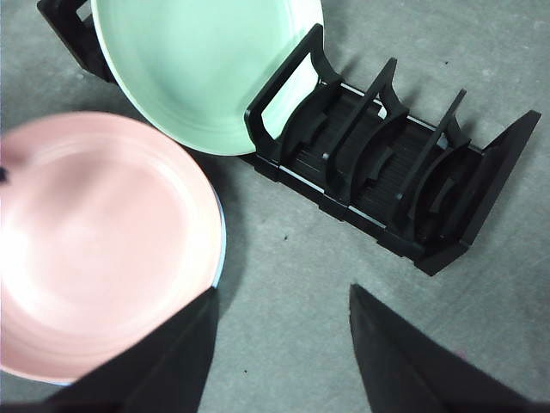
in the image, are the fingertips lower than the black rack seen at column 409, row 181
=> Yes.
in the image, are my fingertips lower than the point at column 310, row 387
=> No.
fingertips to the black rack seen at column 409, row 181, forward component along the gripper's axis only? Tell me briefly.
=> About 142 mm.
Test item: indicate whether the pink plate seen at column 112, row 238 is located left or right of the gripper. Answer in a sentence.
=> I'm going with left.
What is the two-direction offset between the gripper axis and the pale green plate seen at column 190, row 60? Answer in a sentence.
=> Jog 73 mm left and 67 mm up.
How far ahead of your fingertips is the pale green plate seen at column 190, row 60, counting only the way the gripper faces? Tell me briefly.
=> 225 mm along the approach axis.
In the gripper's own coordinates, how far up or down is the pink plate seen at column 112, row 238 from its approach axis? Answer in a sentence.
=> It's 75 mm down in the gripper's frame.
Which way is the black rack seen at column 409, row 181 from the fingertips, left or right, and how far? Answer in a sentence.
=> It's 84 mm right.
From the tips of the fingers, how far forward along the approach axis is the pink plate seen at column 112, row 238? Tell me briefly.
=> Approx. 195 mm.
